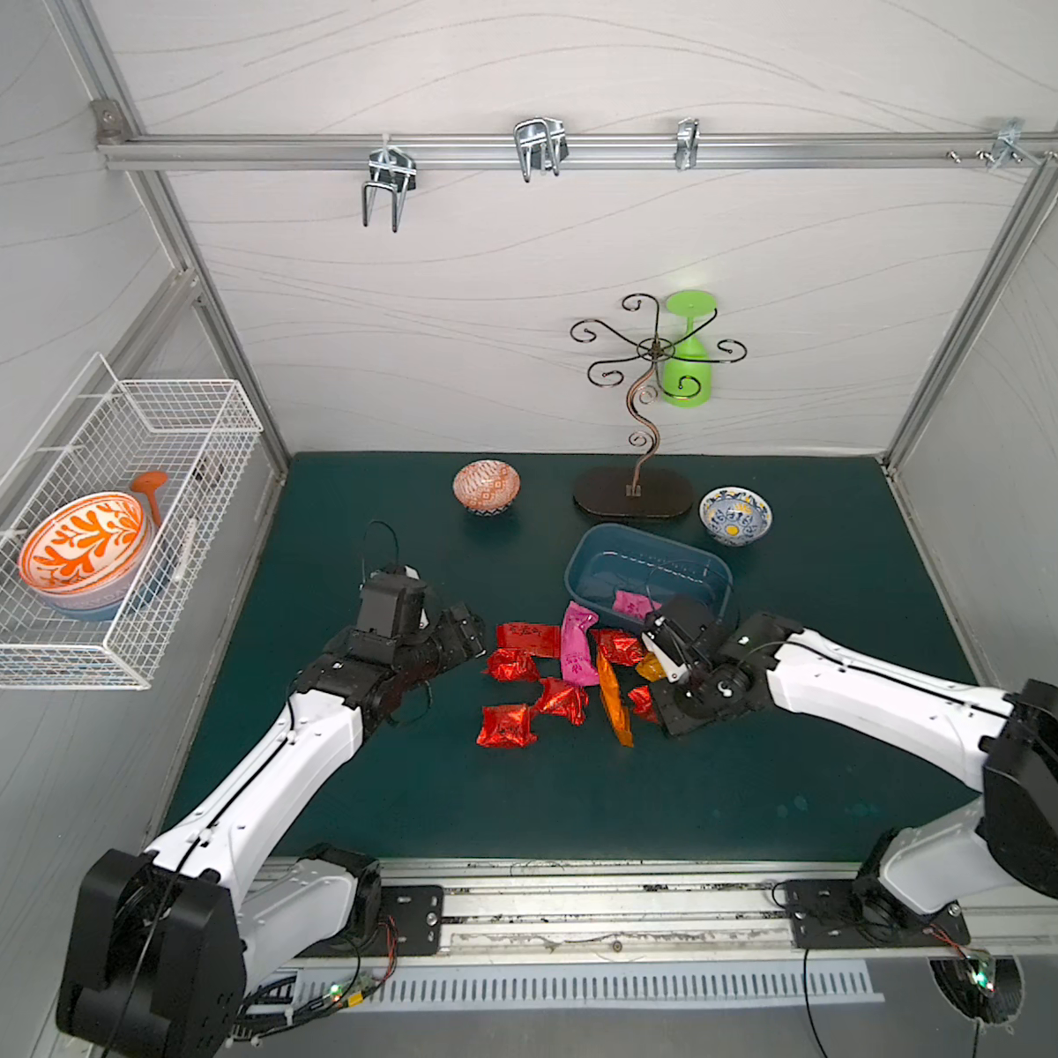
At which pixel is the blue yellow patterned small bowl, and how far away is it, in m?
(741, 516), 1.135 m
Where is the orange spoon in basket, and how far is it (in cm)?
(152, 480), 76.0 cm
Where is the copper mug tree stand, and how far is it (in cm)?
(632, 492), 117.1 cm
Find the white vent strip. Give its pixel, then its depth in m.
(342, 986), 0.694 m
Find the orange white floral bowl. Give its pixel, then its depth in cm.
(85, 554), 65.4 cm
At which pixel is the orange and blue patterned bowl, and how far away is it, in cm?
(486, 486), 117.7 cm
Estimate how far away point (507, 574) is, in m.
0.993
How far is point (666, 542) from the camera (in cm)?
105.1
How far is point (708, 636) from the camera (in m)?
0.669
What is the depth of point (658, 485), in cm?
117.6
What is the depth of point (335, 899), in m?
0.619
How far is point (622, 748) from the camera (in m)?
0.888
